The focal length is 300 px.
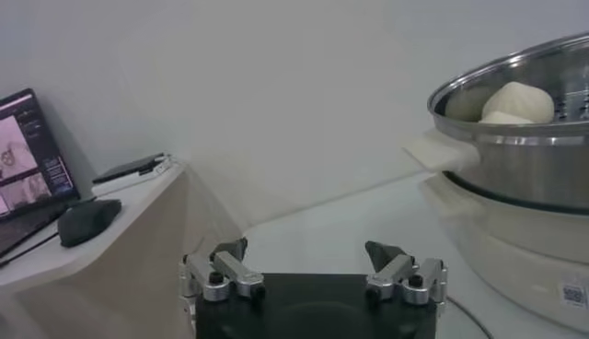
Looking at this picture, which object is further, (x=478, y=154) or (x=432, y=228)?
(x=432, y=228)

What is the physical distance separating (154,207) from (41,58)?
0.385 meters

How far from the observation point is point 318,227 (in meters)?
0.615

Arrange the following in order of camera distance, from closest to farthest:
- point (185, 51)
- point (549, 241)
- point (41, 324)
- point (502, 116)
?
point (549, 241)
point (502, 116)
point (185, 51)
point (41, 324)

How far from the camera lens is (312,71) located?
60.0 centimetres

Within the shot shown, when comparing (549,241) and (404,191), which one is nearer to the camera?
(549,241)

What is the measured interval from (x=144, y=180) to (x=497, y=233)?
0.582 metres

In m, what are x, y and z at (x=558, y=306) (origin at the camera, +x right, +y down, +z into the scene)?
(0.249, 0.128, 0.285)

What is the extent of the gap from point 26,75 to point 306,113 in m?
0.600

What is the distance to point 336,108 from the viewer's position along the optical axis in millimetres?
622

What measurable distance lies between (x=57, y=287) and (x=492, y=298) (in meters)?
1.047

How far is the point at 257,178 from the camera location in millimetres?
686

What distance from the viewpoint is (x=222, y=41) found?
0.590m

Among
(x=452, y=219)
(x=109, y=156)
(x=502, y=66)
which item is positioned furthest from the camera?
(x=109, y=156)

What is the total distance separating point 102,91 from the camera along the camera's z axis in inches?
25.15

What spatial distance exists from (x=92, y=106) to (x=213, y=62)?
29.0cm

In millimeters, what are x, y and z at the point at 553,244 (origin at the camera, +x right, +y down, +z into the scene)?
(222, 63, 258)

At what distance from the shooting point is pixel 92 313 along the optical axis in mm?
874

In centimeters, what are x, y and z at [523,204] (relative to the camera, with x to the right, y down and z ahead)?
(19.5, 2.8, 25.7)

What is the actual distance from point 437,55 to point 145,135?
2.059ft

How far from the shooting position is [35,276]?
0.364 m

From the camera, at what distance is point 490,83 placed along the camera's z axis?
0.402m

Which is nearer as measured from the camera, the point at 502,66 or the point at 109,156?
the point at 502,66
